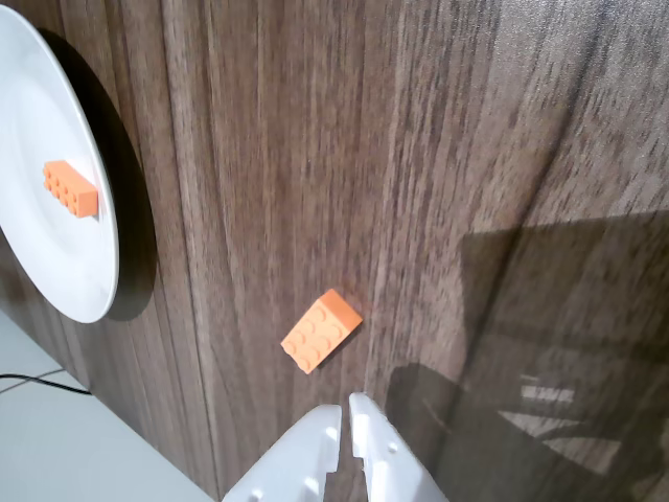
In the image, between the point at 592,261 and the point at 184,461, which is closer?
the point at 592,261

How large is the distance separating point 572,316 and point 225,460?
22.0 centimetres

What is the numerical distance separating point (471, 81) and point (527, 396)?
3.49 inches

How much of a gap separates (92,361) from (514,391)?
345 millimetres

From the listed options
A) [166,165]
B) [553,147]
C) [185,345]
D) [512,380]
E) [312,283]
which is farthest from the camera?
[185,345]

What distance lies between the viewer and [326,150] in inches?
4.70

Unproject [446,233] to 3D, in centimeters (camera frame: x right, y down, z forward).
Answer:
(4.1, -1.2, 10.6)

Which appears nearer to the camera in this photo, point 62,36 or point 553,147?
point 553,147

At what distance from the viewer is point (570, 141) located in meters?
0.082

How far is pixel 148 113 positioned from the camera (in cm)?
16.7

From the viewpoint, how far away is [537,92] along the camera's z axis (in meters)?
0.083

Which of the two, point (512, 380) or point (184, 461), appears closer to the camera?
point (512, 380)

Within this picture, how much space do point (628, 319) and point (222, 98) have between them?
144mm

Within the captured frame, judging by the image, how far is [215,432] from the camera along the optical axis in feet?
0.770

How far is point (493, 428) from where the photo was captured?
11.7 centimetres

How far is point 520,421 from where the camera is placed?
0.111 metres

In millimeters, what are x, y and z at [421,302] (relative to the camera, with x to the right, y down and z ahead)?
(38, 9, 117)

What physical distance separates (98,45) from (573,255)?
0.696ft

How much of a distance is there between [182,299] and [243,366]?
0.053 metres

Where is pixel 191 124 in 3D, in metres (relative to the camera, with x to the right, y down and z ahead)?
(-0.048, -0.063, 0.154)

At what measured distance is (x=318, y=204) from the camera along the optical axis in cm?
12.9

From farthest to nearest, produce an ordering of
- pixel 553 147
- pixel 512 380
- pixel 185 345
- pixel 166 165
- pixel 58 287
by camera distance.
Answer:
pixel 58 287, pixel 185 345, pixel 166 165, pixel 512 380, pixel 553 147

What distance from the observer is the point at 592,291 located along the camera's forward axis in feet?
0.292
